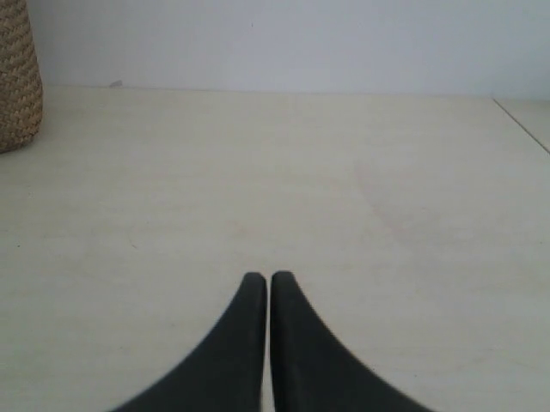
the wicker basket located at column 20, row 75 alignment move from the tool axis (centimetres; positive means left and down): [25.8, -2.7]
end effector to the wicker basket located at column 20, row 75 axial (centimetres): 35.9
